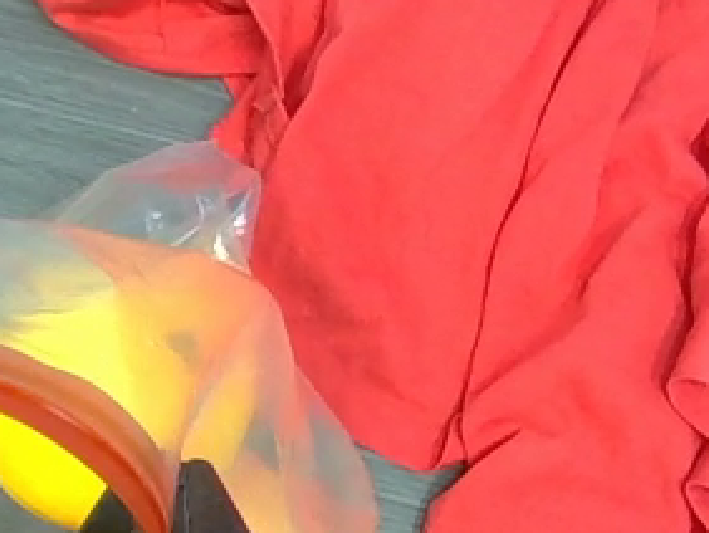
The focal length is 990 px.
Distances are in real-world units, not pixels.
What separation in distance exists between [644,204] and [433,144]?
89mm

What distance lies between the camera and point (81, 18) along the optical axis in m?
0.397

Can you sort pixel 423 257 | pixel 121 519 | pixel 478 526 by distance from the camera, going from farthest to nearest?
pixel 423 257, pixel 478 526, pixel 121 519

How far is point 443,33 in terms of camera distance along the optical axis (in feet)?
1.322

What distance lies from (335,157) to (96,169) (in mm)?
96

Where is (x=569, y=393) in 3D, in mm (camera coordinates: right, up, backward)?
(79, -48, -386)

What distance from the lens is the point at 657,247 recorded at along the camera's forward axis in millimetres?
411

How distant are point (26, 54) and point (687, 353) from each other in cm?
28.2

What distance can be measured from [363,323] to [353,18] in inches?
4.55

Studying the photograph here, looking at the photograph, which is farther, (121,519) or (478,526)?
(478,526)

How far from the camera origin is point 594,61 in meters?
0.422

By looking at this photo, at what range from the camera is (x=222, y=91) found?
1.362ft

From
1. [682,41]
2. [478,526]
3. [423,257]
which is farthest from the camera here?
[682,41]

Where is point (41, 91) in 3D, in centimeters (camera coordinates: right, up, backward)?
(-12.8, 7.2, -39.7)

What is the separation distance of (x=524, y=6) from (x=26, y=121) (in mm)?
202

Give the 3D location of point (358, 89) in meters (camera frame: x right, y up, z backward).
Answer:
(0.000, 0.066, -0.386)

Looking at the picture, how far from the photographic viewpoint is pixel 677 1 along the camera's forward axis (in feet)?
1.429

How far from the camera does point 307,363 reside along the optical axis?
1.260 ft

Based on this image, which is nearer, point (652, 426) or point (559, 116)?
point (652, 426)

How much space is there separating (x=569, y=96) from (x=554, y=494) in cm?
15.7

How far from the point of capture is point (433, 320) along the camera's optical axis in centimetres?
39.6

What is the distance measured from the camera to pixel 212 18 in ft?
1.339
